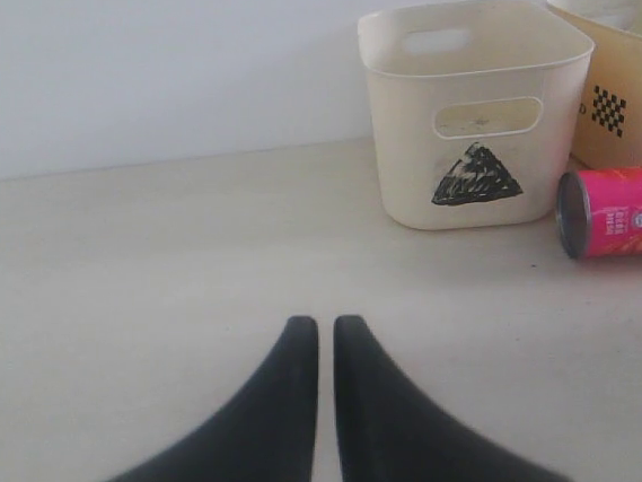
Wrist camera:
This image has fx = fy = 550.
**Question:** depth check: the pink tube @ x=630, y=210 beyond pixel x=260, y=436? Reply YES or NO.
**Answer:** YES.

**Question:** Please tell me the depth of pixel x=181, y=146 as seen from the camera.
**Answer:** 66.5 cm.

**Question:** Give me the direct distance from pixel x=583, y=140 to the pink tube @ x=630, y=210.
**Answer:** 17.4 cm.

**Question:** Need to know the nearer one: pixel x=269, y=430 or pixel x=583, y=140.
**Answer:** Pixel x=269, y=430.

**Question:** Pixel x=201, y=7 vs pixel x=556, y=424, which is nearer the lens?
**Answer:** Pixel x=556, y=424.

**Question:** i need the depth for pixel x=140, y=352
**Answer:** 39.3 cm.

